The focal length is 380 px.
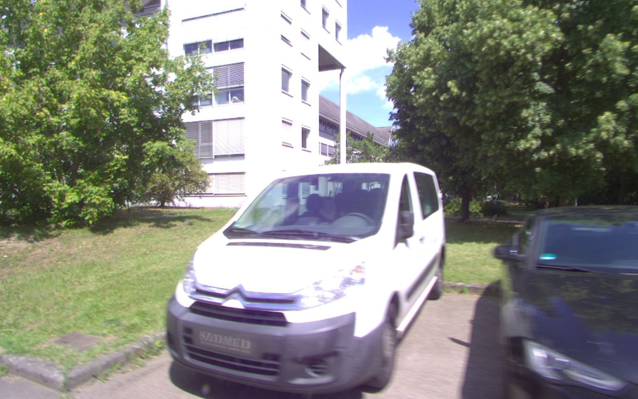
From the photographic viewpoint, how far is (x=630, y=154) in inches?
346

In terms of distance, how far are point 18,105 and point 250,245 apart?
6388 mm

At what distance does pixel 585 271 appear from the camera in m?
3.81

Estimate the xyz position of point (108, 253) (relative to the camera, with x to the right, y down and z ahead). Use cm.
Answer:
(-425, 106, 741)

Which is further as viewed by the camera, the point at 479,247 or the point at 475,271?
the point at 479,247

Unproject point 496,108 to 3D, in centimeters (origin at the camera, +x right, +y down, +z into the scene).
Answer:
(483, -238, 1044)

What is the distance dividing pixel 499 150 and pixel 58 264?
11.0 meters

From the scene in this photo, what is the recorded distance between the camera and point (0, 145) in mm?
6882

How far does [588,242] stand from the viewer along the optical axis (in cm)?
442

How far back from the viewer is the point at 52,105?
28.9ft

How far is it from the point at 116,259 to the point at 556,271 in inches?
277

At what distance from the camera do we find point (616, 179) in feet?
75.1

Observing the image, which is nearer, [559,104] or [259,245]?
[259,245]

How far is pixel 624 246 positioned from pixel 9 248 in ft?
33.0

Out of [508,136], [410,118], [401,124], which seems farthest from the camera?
[401,124]

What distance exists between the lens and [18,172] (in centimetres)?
859

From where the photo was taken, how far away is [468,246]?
1108cm

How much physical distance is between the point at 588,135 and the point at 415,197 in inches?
292

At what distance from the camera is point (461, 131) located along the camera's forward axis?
44.2 feet

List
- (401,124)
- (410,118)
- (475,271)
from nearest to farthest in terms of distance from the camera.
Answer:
(475,271) → (410,118) → (401,124)

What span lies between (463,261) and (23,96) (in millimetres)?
9586

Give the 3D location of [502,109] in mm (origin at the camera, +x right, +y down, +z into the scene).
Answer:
(4838, -2291, 10134)

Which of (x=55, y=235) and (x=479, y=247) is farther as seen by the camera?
(x=479, y=247)
